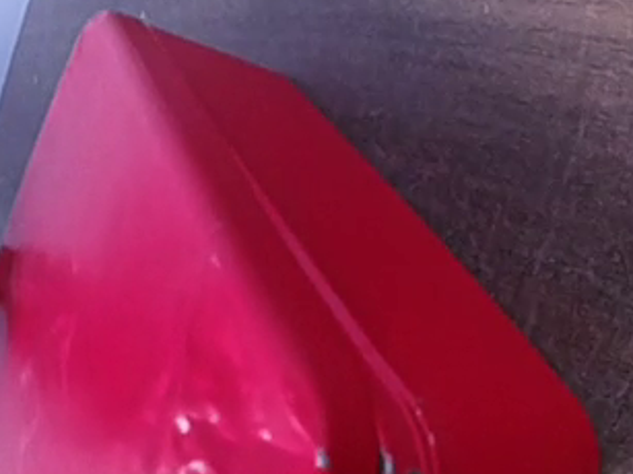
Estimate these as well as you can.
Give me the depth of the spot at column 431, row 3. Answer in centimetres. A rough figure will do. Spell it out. Eighteen centimetres.
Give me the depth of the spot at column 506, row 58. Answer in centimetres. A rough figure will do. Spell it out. Sixteen centimetres.
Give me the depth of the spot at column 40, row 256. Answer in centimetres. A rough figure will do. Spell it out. Nineteen centimetres.
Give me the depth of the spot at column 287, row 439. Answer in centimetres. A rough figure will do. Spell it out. Nine centimetres.
